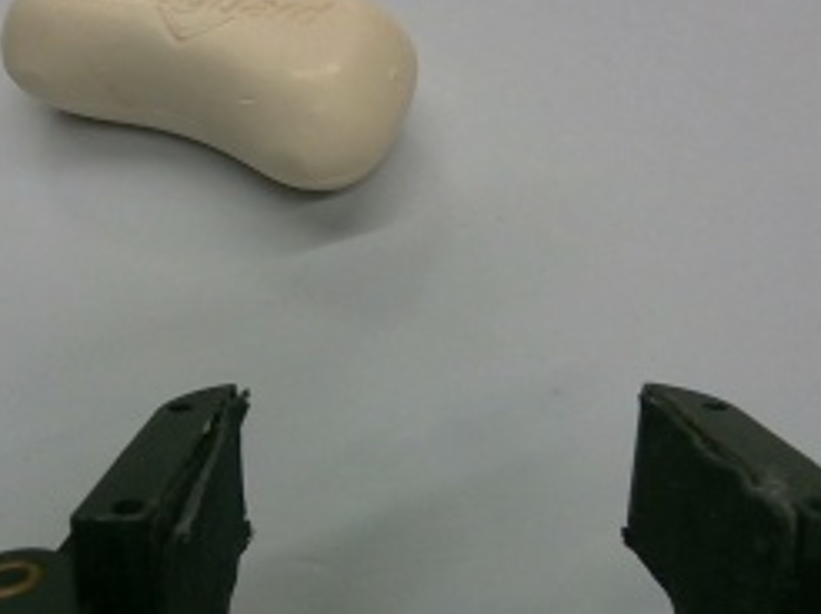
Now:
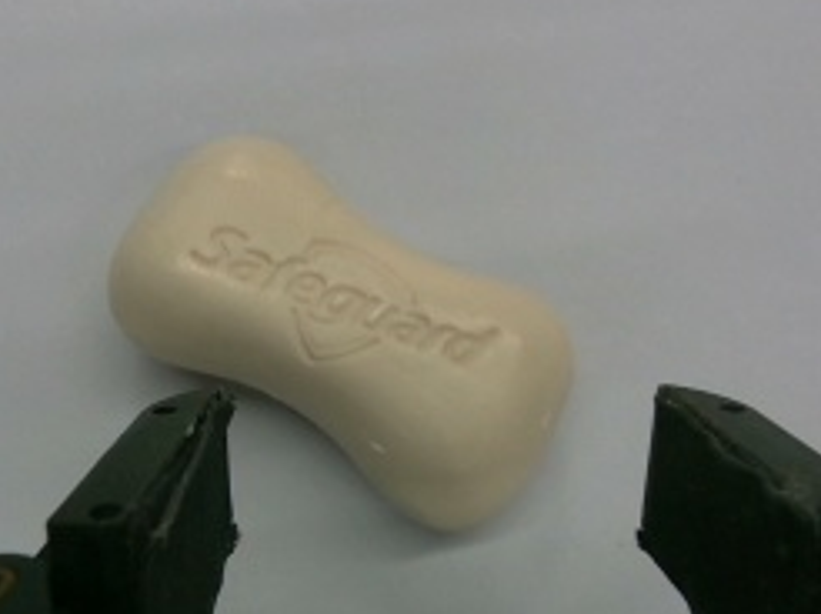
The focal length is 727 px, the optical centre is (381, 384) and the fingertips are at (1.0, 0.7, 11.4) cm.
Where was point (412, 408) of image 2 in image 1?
[270, 56]
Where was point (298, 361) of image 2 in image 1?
[168, 45]
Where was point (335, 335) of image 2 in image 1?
[196, 19]
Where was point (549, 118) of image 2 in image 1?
out of view
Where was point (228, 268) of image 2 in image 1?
out of view
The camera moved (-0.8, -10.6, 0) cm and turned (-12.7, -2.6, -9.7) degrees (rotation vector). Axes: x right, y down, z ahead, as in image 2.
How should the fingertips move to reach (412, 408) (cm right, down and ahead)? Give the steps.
Same point in image 1: (270, 56)
Lens distortion: small
With the camera's turn undone = (270, 56) rotated by (12.7, 2.6, 9.7) degrees = (370, -175)
Parallax in y = -175 − 408 = -583 px
Pixels from centre = -175 − 384 = -559 px
Depth = (focal length × move down − pixels from centre × move ahead) / parallax = (727 × (-10.6) − (-559) × 0) / (-583) = (-7706.2 − 0) / (-583) = -7706.2 / (-583) = 13.2 cm
Right of the camera = (x − centre x) × depth / focal length = (412 − 381) × 13.2 / 727 = 0.6 cm
Down from the camera = (y − centre y) × depth / focal length = (408 − 384) × 13.2 / 727 = 0.4 cm
Offset = (right, down, depth) − fingertips = (0.6, 0.4, 13.2) − (1.0, 0.7, 11.4) = (-0.4, -0.3, 1.8) cm
Between the fingers? no
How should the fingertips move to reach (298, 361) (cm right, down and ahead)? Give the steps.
Same point in image 1: (168, 45)
Lens distortion: small
With the camera's turn undone = (168, 45) rotated by (12.7, 2.6, 9.7) degrees = (257, -207)
Parallax in y = -207 − 361 = -568 px
Pixels from centre = -207 − 384 = -591 px
Depth = (focal length × move down − pixels from centre × move ahead) / parallax = (727 × (-10.6) − (-591) × 0) / (-568) = (-7706.2 − 0) / (-568) = -7706.2 / (-568) = 13.6 cm
Right of the camera = (x − centre x) × depth / focal length = (298 − 381) × 13.6 / 727 = -1.6 cm
Down from the camera = (y − centre y) × depth / focal length = (361 − 384) × 13.6 / 727 = -0.4 cm
Offset = (right, down, depth) − fingertips = (-1.6, -0.4, 13.6) − (1.0, 0.7, 11.4) = (-2.6, -1.1, 2.2) cm
Between the fingers? no
